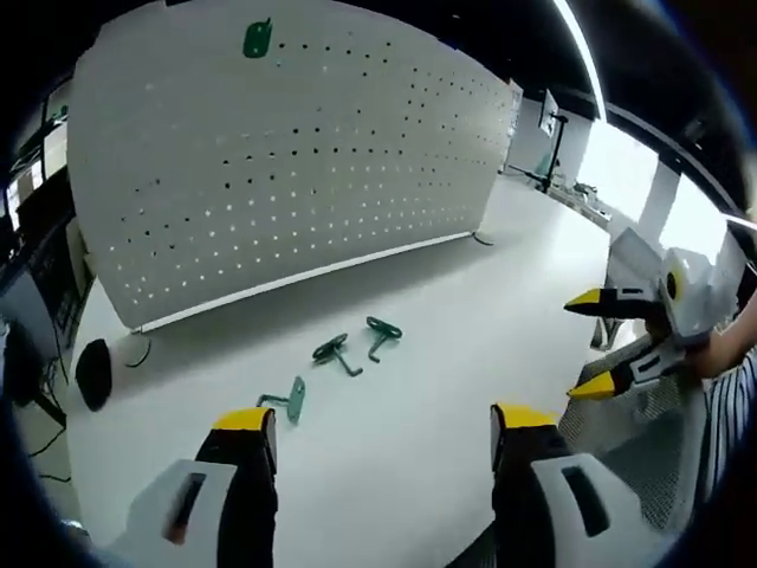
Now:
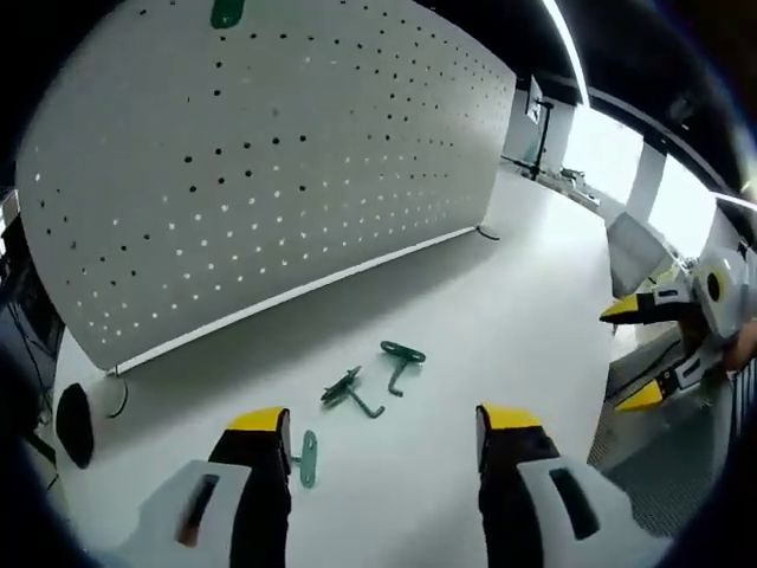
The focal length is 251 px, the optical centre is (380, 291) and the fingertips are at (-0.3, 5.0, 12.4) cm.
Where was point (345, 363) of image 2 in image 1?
[335, 331]
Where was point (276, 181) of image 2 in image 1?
[293, 184]
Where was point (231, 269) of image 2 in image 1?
[251, 251]
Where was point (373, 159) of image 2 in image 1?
[376, 169]
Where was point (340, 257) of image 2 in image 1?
[342, 249]
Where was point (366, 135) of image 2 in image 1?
[374, 149]
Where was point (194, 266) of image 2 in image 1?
[222, 246]
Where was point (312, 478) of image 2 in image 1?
[297, 414]
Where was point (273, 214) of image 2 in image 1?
[289, 210]
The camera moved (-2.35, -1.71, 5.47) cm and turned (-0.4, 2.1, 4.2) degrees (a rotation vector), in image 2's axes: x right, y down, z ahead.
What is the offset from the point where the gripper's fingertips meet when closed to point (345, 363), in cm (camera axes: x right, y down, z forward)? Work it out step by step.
Same point in image 1: (335, 331)
Lens distortion: small
Corrected for the turn = (335, 331) rotated by (0.4, -2.1, -4.2) degrees = (329, 333)
Disparity in y = 333 − 363 = -30 px
Pixels from centre = 333 − 291 = 42 px
Depth = (focal length × move down − pixels from centre × move ahead) ÷ disparity = (251 × (-1.71) − 42 × 5.47) ÷ (-30) = (-429.21 − 229.74) ÷ (-30) = -658.95 ÷ (-30) = 22.0 cm
Right of the camera ≈ -3.2 cm
Down from the camera ≈ 6.5 cm
From the fingertips = (right, down, depth) − fingertips = (-3.2, 6.5, 22.0) − (-0.3, 5.0, 12.4) = (-2.9, 1.5, 9.6) cm
Is that point where the fingertips would close? no
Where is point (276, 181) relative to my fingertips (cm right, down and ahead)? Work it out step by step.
Same point in image 1: (293, 184)
Lens distortion: too large to triangulate
Depth by eye ≈ 19.8 cm
Right of the camera ≈ -9.5 cm
Down from the camera ≈ -10.0 cm
From the fingertips = (right, down, depth) − fingertips = (-9.5, -10.0, 19.8) − (-0.3, 5.0, 12.4) = (-9.2, -15.0, 7.4) cm
Is that point where the fingertips would close? no
